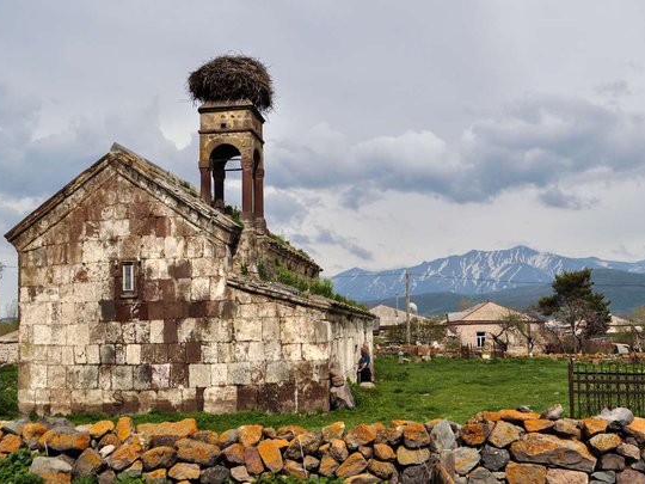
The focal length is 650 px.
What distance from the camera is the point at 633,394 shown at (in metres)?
11.1

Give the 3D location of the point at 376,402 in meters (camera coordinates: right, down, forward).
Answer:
(1.29, 3.78, 15.20)

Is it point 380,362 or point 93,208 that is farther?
point 380,362

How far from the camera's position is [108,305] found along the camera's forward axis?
46.7ft

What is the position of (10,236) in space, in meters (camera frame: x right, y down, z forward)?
(-7.07, -0.14, 15.06)

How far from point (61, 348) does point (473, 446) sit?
952 centimetres

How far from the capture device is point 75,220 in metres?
14.7

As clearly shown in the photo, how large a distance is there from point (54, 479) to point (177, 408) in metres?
4.13

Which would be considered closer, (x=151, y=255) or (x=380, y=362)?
(x=151, y=255)

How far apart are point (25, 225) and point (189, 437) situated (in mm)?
7747

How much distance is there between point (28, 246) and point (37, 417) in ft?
12.4

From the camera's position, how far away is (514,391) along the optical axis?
703 inches

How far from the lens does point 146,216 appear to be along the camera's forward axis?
14.2 m

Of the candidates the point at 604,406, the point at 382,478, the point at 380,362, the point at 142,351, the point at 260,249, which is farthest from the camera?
the point at 380,362

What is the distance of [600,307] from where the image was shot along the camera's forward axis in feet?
200

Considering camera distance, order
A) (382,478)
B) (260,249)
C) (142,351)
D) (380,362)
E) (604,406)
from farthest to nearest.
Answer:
(380,362), (260,249), (142,351), (604,406), (382,478)

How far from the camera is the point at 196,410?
44.0 ft

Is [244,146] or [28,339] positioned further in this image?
[244,146]

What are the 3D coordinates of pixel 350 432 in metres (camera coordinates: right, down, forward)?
(0.41, 2.77, 9.41)

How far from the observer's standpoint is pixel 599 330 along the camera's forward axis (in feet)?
184

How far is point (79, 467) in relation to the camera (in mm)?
9587

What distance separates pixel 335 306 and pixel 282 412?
2.72 m

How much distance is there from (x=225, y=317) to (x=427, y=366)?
18.8 m
